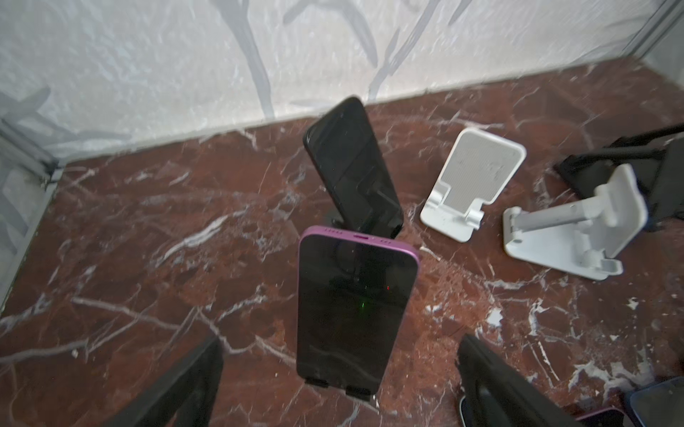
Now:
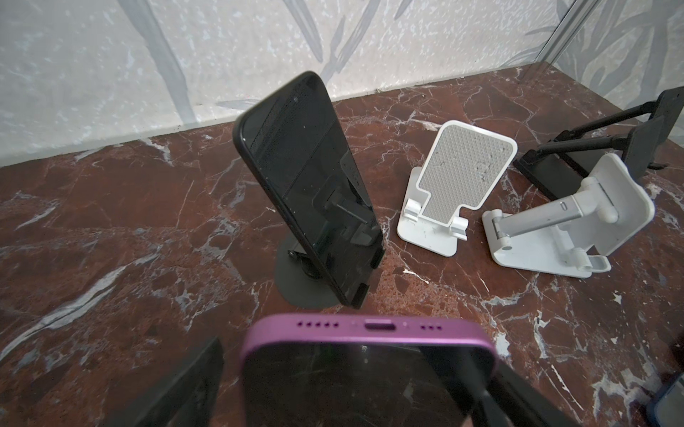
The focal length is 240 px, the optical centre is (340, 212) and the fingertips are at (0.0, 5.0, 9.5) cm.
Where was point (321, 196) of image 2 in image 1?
[365, 182]
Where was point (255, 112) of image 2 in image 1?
[316, 126]
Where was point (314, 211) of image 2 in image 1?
[358, 195]
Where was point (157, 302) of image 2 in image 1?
[245, 241]
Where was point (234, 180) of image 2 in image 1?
[298, 164]
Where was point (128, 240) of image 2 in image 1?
[229, 199]
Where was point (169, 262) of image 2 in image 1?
[253, 216]
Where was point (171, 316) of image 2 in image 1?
[253, 251]
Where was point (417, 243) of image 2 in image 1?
[436, 227]
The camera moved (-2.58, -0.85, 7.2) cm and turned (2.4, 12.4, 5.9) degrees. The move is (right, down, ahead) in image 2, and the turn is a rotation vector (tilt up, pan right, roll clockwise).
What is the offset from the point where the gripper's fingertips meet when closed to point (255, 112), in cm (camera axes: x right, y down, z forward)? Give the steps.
Match in image 1: (316, 126)
Lens distortion: small, but non-square pixels can throw off triangulation
Estimated depth ≈ 11.2 cm
Right of the camera ≈ -4.0 cm
Down from the camera ≈ -4.4 cm
Offset = (right, down, depth) - fingertips = (-4.0, -4.4, 11.2) - (0.0, 5.0, 9.5) = (-4.0, -9.4, 1.7) cm
Between the fingers? no
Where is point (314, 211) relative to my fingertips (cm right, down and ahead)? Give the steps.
Match in image 1: (358, 195)
Lens distortion: small
Corrected for the turn = (358, 195) rotated by (-2.4, -12.4, -5.9) degrees = (305, 206)
Parallax in x = 305 - 314 = -9 px, too small to triangulate
Estimated depth ≈ 14.6 cm
Right of the camera = (x - centre x) · depth / focal length = (314 - 340) · 14.6 / 240 = -1.6 cm
Down from the camera = (y - centre y) · depth / focal length = (211 - 212) · 14.6 / 240 = -0.1 cm
Offset = (right, down, depth) - fingertips = (-1.6, -0.1, 14.6) - (0.0, 5.0, 9.5) = (-1.6, -5.1, 5.1) cm
Between the fingers? no
